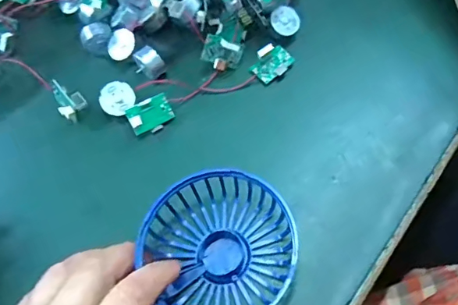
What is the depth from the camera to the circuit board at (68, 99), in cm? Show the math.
Opposite edges: (51, 86), (87, 105)
Real size across the view ≈ 3.0 cm
Size in the image = √((87 - 51)² + (105 - 86)²) = 41 px
Focal length ≈ 450 px
Distance = focal length · real size / size in the image = 450 · 3.0 / 41 = 32.9 cm
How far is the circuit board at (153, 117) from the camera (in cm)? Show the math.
Opposite edges: (130, 125), (170, 105)
Real size across the view ≈ 3.2 cm
Size in the image = √((170 - 130)² + (125 - 105)²) = 45 px
Distance = focal length · real size / size in the image = 450 · 3.2 / 45 = 32.0 cm
